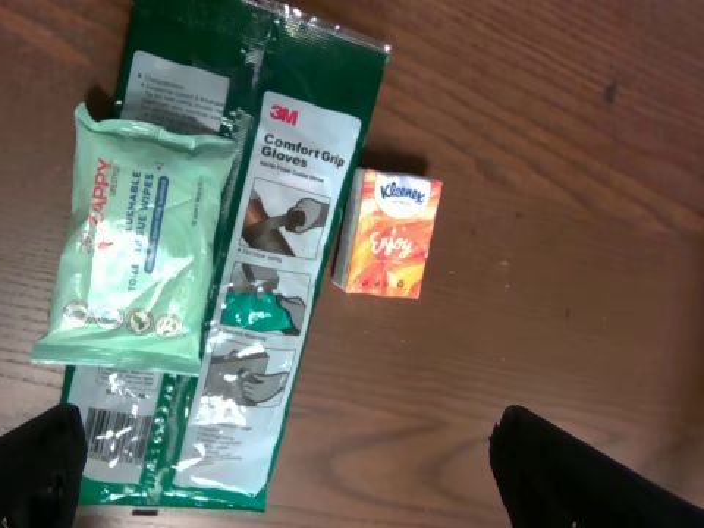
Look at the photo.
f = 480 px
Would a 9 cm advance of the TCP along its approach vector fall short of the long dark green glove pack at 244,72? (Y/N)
Y
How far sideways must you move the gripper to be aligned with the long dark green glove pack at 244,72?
2.2 cm left
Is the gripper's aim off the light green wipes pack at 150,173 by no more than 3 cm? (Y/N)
N
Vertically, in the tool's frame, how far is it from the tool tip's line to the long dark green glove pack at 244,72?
5.3 cm up
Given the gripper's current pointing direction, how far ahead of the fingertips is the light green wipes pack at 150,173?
15.1 cm
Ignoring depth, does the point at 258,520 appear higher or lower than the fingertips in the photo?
lower
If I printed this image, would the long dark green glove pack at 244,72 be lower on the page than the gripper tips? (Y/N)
N
